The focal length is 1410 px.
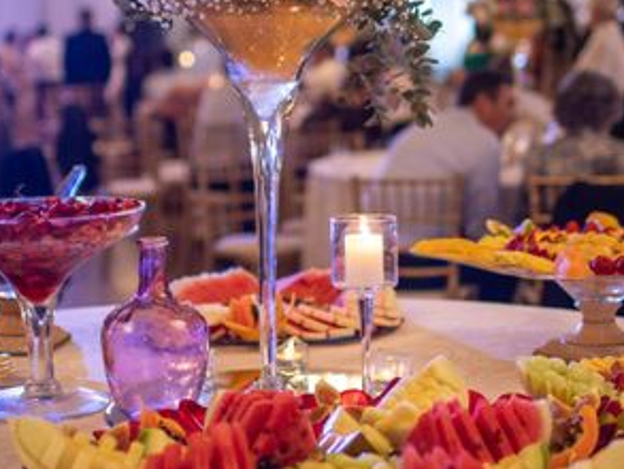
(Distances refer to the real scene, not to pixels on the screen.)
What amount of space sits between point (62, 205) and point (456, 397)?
0.74 m

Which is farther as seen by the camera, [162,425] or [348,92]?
[348,92]

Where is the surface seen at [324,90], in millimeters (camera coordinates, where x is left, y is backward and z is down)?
(-86, -9437, -967)

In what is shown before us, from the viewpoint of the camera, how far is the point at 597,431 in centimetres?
139

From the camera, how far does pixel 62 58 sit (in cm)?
1422

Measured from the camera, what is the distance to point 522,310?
2.56m

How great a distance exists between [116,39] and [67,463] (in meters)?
14.3

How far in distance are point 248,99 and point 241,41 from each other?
0.10 metres

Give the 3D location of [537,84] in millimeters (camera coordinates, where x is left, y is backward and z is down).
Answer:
(-1878, -11702, -1251)

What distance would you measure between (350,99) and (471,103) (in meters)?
3.47

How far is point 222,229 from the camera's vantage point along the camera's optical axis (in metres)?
7.49

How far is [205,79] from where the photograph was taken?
12.6 metres

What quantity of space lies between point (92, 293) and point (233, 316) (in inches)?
201

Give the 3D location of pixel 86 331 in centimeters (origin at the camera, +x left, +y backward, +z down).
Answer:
(39, -244, 17)

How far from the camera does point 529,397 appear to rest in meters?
1.55

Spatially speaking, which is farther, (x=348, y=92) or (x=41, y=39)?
(x=41, y=39)

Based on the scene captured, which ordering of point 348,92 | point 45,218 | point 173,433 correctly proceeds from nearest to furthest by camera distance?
point 173,433 < point 45,218 < point 348,92

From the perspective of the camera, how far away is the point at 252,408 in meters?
1.37

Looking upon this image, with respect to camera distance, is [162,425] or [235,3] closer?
[162,425]

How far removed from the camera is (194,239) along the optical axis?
7.75 m

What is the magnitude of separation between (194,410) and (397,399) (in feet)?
0.71

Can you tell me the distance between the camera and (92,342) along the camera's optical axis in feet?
7.68

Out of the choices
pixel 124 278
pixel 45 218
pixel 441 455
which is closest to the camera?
pixel 441 455
